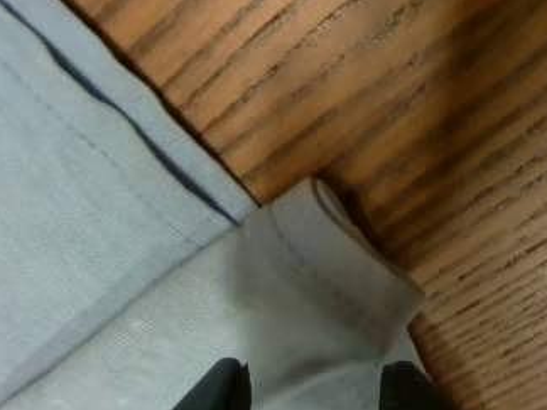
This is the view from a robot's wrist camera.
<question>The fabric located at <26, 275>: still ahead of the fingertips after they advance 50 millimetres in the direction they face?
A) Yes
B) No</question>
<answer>B</answer>
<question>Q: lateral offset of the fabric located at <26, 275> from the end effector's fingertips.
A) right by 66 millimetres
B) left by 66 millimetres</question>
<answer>B</answer>
